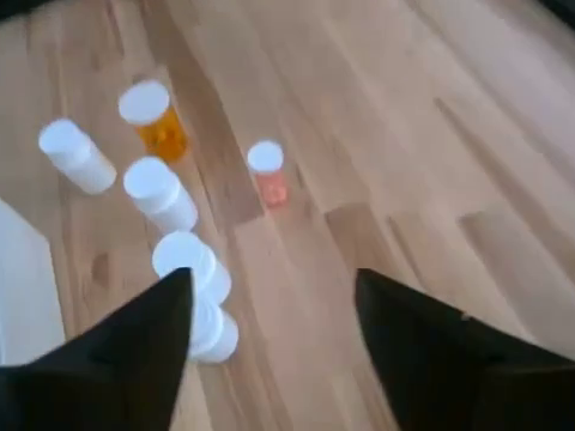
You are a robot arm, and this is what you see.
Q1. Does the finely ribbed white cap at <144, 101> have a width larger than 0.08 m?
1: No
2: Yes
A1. 1

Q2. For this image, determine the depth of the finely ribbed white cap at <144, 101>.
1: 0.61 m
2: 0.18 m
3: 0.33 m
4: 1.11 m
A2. 3

